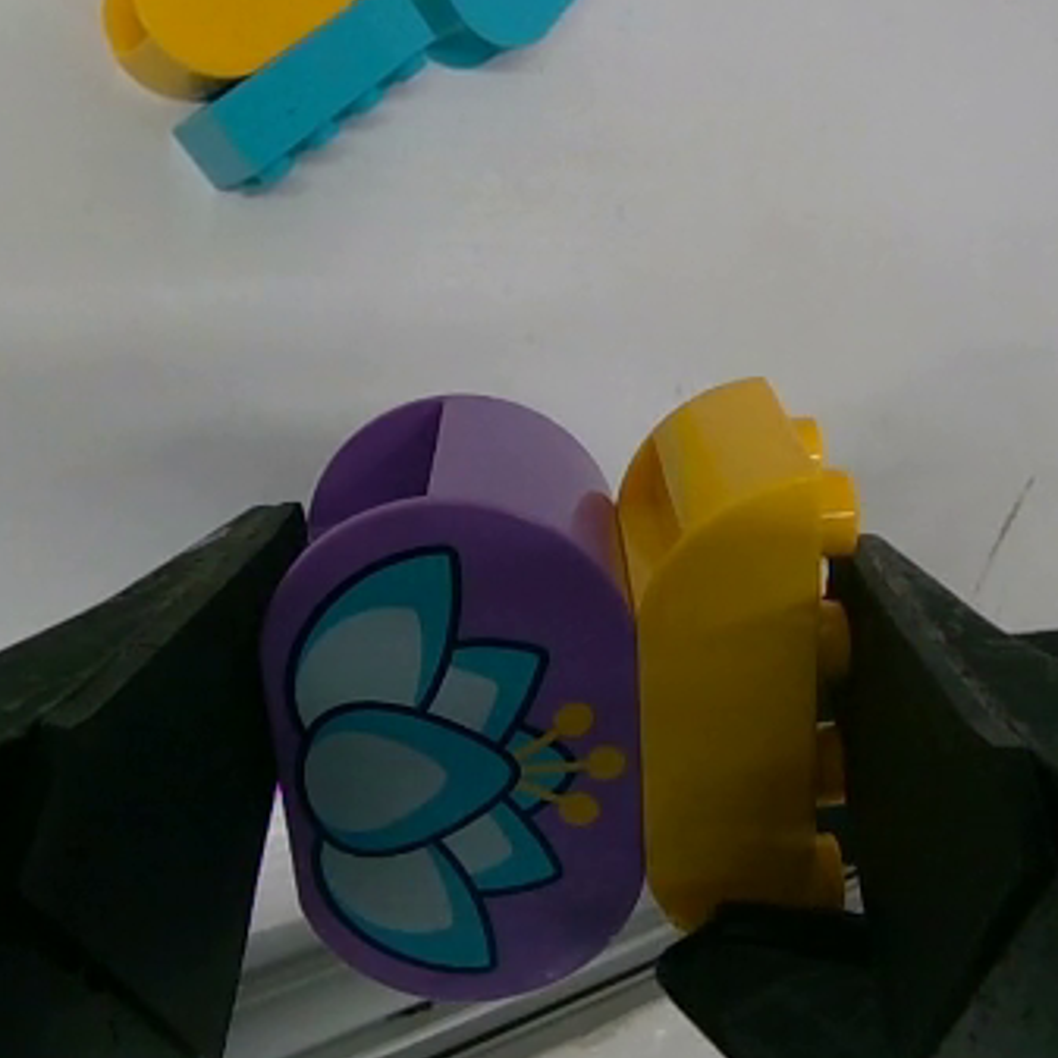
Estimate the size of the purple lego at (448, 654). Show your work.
True size ≈ 6.9 cm
Opposite edges: (411, 402), (500, 995)
Size in the image = √((500 − 411)² + (995 − 402)²) = 600 px
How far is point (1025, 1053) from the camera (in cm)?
7.7
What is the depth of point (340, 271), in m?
0.342
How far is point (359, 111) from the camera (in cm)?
32.3
